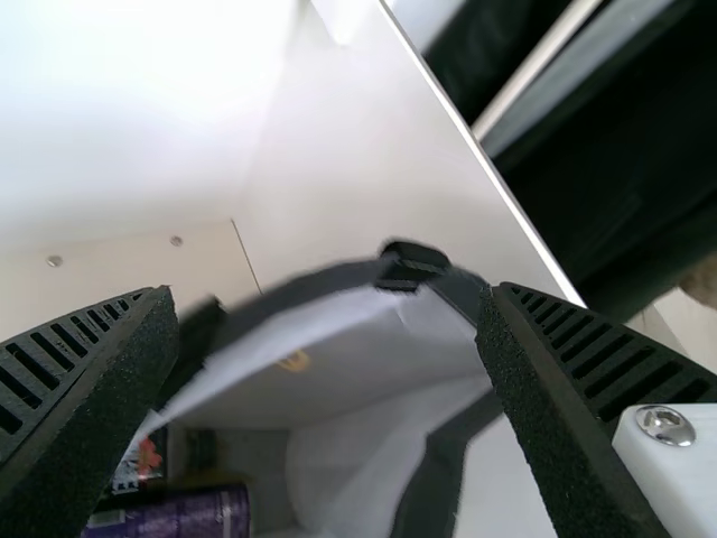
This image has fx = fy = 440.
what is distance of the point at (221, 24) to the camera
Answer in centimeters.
Its depth is about 37 centimeters.
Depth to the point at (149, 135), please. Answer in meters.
Somewhere near 0.44 meters.
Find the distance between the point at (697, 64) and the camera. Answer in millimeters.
About 446 millimeters.
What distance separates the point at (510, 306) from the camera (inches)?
The point at (510, 306) sits about 4 inches away.
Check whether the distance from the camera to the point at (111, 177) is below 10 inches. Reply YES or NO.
NO
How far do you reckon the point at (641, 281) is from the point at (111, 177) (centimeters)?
Straight line: 64 centimeters.
